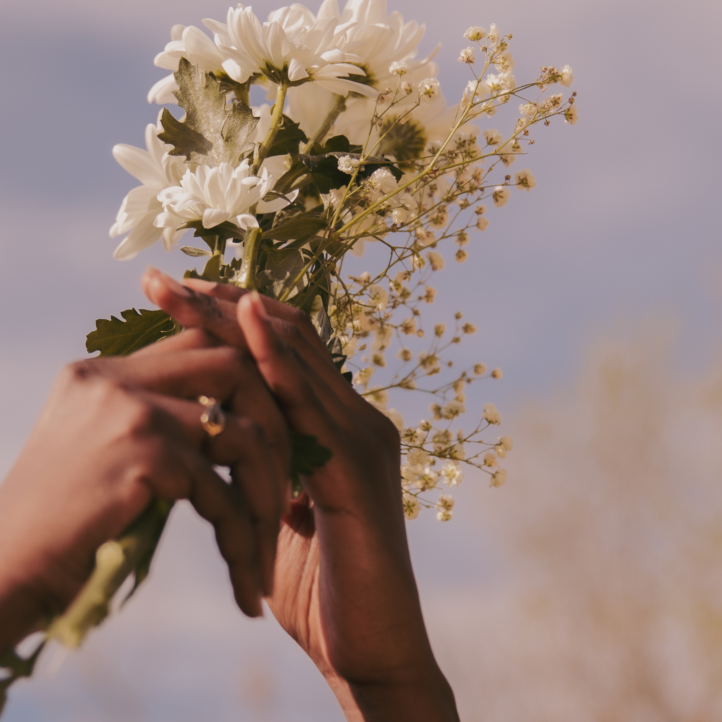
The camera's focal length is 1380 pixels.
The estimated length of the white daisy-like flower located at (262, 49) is 0.07 m.
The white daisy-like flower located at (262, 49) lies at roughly 0.51 m from the camera.
